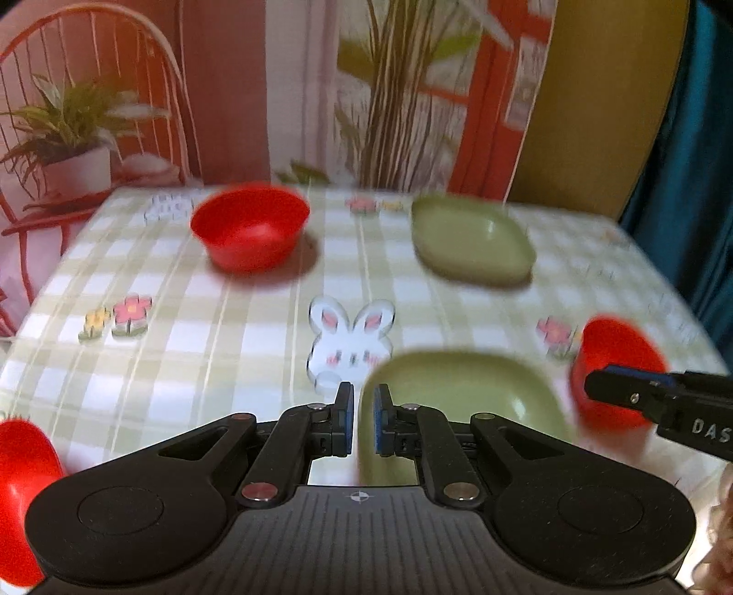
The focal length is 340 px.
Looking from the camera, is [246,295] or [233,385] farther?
[246,295]

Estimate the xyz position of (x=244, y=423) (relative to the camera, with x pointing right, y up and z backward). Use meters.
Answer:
(-0.032, -0.032, -0.088)

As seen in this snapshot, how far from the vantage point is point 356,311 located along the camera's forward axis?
306 millimetres

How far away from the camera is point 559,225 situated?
485mm

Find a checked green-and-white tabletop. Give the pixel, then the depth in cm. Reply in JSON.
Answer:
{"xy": [220, 366], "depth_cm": 25.0}

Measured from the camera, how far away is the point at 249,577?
37mm

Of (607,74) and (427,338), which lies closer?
(427,338)

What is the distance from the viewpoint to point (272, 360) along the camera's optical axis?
0.260 meters

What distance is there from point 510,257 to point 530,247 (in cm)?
2.8

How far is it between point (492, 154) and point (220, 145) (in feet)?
1.387

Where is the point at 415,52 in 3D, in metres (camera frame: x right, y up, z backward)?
(0.073, 0.340, -0.358)

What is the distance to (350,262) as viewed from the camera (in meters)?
0.354

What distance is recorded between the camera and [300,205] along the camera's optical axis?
333 millimetres

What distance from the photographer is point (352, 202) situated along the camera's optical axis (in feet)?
1.455

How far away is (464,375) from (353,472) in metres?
0.105

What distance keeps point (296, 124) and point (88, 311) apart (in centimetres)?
36.6

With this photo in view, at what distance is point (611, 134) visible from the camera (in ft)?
1.464

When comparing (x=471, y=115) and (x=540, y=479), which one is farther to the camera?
(x=471, y=115)
